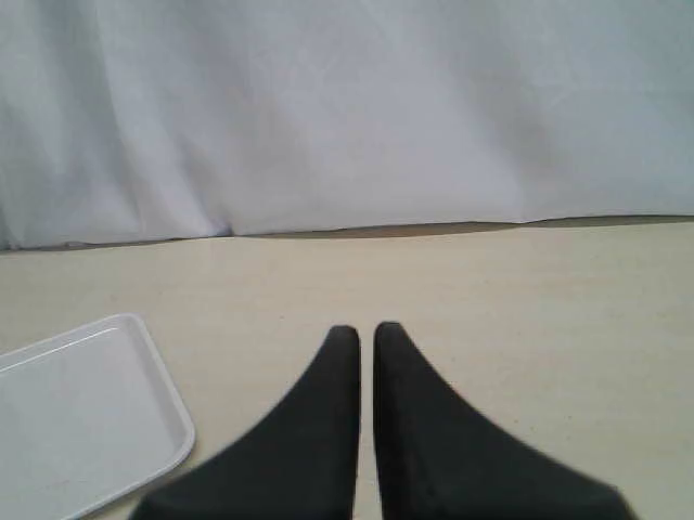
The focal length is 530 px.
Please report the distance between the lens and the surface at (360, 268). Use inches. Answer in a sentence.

The camera depth at the surface at (360, 268) is 24.5 inches.

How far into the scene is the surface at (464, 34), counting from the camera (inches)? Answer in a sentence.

From the viewpoint of this photo, the surface at (464, 34) is 22.8 inches away.

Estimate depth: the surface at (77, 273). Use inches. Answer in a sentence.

The distance between the lens and the surface at (77, 273) is 27.8 inches.

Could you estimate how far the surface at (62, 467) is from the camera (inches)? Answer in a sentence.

From the lens, the surface at (62, 467) is about 15.9 inches away.

